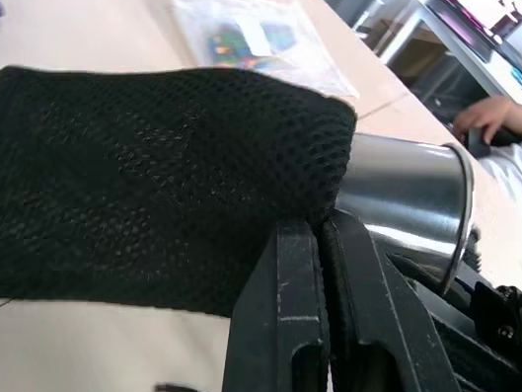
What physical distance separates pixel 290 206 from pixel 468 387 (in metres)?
0.080

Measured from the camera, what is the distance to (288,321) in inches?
2.38

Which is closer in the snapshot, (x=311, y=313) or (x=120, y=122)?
(x=311, y=313)

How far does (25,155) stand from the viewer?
124 millimetres

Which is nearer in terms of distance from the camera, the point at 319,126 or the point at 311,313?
the point at 311,313

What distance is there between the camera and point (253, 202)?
0.100m

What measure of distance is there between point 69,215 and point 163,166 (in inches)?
1.29

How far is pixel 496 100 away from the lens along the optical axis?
94.3 centimetres

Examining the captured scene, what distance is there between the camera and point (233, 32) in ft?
1.370

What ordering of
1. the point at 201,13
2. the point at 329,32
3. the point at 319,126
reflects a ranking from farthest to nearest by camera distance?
1. the point at 329,32
2. the point at 201,13
3. the point at 319,126

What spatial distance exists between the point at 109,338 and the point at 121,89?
144mm

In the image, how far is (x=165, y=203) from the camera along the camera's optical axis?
0.109 meters

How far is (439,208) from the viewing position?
0.375 feet

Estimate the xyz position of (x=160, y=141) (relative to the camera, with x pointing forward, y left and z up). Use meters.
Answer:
(0.113, 0.029, 0.016)

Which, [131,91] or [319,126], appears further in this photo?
[131,91]

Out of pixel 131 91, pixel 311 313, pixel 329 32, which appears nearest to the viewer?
pixel 311 313

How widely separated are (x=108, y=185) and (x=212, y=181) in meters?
0.032

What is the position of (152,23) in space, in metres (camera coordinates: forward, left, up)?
(0.379, 0.105, 0.167)

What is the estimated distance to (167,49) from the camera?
37.1 centimetres

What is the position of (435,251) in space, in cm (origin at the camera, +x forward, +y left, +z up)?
(11.4, -5.2, -1.7)

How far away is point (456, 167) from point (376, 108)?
0.442 metres

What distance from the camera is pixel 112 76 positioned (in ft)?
0.444
